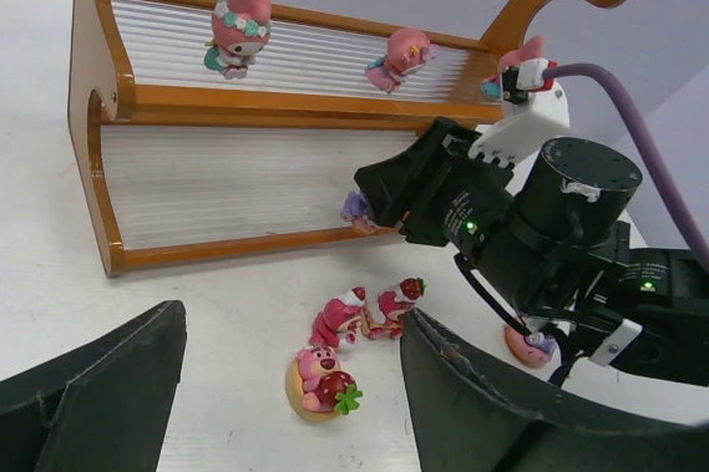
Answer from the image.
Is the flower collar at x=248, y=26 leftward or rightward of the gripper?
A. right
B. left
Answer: B
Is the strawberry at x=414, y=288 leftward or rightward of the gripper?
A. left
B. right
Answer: B
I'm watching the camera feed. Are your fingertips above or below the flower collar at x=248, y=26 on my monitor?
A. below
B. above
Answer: A
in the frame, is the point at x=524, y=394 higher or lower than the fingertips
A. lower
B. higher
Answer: A
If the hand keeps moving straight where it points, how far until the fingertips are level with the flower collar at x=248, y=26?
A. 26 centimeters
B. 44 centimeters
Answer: A
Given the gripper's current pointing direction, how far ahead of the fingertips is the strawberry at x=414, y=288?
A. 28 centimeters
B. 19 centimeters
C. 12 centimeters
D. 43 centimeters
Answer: B
